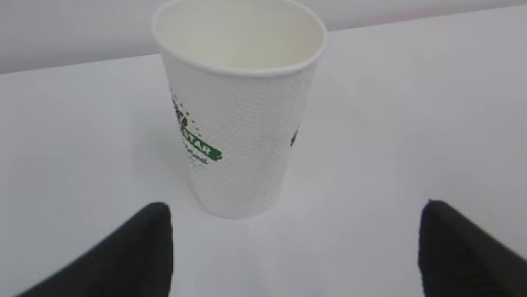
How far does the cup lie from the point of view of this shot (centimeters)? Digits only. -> 20.3
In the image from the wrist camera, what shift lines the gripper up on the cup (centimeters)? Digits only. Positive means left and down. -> 2.7, -0.5
